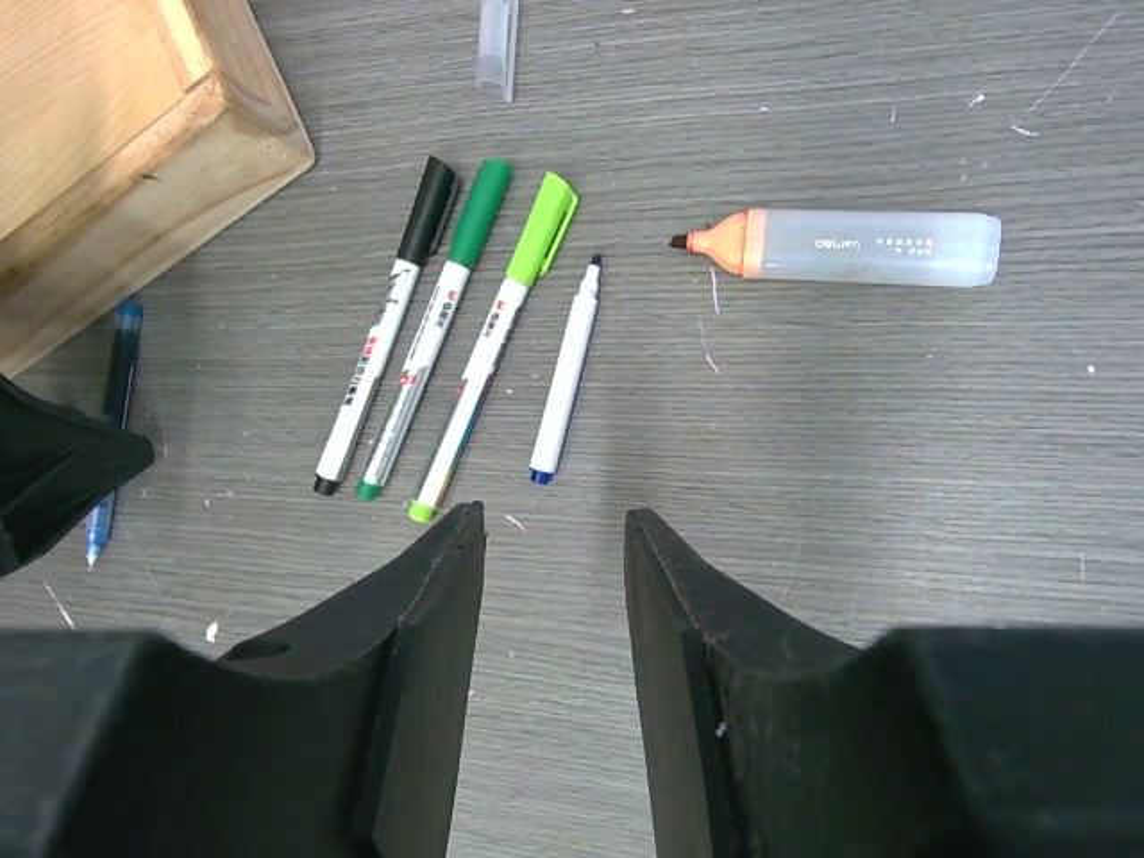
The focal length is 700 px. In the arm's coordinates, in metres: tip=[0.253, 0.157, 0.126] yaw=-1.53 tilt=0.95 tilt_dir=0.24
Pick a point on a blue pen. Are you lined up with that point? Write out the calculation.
Blue pen: at (129, 313)
Going straight down, the gripper lands at: (639, 499)
Gap right in the picture ≈ -0.228 m
Gap up in the picture ≈ 0.081 m
Picture right, in the arm's axes = (cos(yaw), sin(yaw)) = (cos(-1.53), sin(-1.53)) = (0.041, -0.999)
Picture up, in the arm's axes = (-sin(yaw), cos(yaw)) = (0.999, 0.041)
Move = gap right × picture right + gap up × picture up = -0.228 × (0.041, -0.999) + 0.081 × (0.999, 0.041) = (0.072, 0.231) m
Goal = tip + move = (0.253, 0.157) + (0.072, 0.231) = (0.325, 0.388) m
Distance to move = √(0.072² + 0.231²) = 0.242 m
Lined up (within 0.02 m)? 0.242 ≥ 0.02, so no
